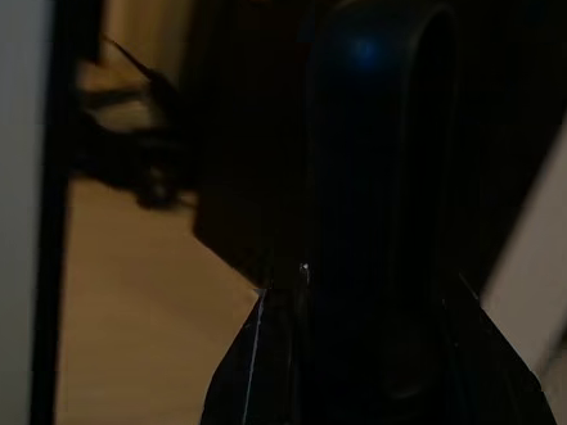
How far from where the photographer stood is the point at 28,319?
0.803m

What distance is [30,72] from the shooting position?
24.69 inches

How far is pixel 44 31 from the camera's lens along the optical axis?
61.0 cm

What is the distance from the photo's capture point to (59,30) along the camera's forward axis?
61.5 centimetres

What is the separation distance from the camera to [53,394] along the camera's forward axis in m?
0.915

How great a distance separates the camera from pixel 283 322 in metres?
0.084

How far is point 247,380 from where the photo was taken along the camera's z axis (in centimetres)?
7.8

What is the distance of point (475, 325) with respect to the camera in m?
0.080

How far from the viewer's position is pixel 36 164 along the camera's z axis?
2.266 feet
